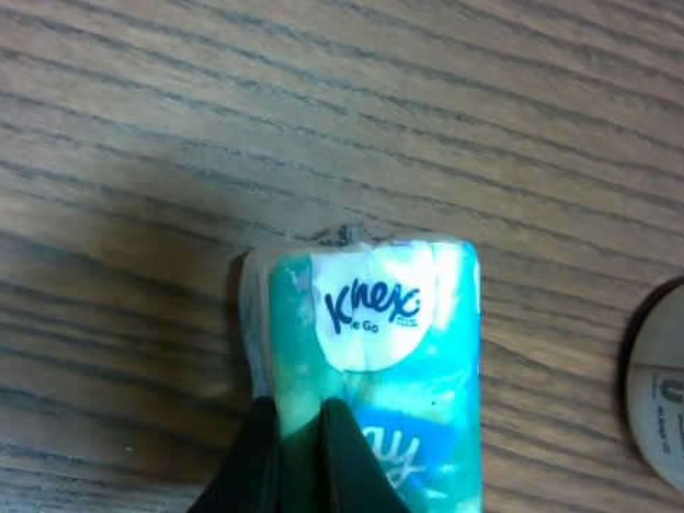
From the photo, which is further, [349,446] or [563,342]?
[563,342]

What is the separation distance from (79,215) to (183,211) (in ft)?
0.070

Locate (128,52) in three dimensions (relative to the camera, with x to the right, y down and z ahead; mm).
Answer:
(-46, -44, 97)

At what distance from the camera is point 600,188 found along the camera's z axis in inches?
5.44

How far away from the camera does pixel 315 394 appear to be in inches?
3.26

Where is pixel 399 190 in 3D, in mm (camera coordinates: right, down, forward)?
(14, -17, 118)

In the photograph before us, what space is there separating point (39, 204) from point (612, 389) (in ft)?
0.521

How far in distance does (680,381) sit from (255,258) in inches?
4.41

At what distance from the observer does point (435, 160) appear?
0.121 meters

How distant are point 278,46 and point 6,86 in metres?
0.058

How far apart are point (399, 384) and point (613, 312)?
8.8 cm

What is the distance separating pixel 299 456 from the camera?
0.268ft

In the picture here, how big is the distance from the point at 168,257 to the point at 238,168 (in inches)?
1.00

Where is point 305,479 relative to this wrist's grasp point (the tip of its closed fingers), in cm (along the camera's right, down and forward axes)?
(0.0, 0.5, -1.3)

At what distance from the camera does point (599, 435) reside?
5.49 inches

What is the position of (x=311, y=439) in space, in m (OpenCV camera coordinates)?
(-0.006, 0.033, 0.082)

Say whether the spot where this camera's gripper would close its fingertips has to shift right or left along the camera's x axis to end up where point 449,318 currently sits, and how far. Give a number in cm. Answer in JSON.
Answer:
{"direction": "right", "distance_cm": 2.6}

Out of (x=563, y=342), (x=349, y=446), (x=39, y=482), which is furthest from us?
(x=563, y=342)

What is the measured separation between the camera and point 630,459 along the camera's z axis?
14.3cm

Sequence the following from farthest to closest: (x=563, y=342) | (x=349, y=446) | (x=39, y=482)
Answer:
(x=563, y=342), (x=39, y=482), (x=349, y=446)

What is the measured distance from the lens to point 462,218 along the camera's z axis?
0.124 meters

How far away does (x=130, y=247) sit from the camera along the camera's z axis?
3.85 inches

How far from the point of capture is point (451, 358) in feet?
0.291

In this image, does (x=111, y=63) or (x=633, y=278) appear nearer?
(x=111, y=63)

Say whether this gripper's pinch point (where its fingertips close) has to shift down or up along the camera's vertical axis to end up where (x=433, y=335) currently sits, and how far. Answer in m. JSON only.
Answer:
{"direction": "up", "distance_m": 0.020}

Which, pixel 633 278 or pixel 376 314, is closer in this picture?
pixel 376 314

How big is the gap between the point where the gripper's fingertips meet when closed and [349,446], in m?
0.024
